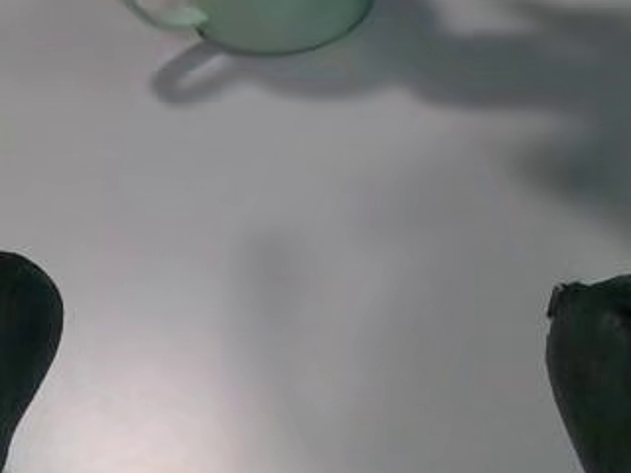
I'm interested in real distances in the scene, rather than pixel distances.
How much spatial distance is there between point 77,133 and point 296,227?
0.09 m

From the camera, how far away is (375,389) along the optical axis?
0.724 ft

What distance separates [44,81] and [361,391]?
0.569 feet

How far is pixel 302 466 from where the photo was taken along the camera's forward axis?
210 mm

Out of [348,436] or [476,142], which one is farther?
[476,142]

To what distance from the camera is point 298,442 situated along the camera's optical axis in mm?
213

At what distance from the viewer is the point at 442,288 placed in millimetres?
239

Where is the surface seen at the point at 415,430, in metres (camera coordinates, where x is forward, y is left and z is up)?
(0.213, -0.025, -0.051)

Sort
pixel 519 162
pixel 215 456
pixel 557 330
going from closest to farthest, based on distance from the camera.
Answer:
pixel 557 330 → pixel 215 456 → pixel 519 162

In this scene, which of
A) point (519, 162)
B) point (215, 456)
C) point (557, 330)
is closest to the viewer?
point (557, 330)

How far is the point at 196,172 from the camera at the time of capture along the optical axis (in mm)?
271

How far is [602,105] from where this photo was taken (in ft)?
0.92

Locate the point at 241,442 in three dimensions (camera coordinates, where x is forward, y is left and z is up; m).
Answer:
(0.214, 0.020, -0.055)

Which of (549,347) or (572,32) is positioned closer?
(549,347)

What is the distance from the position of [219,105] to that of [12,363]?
8.42 inches

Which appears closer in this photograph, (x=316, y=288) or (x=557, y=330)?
(x=557, y=330)

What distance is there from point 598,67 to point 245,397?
0.17 m

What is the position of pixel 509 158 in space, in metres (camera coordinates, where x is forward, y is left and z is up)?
(0.269, -0.062, 0.025)

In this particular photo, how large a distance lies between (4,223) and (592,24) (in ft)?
0.73

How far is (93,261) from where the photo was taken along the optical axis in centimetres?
25.1

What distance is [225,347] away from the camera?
231 millimetres

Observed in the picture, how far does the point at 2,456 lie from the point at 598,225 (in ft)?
0.67

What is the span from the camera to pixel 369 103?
0.29 m
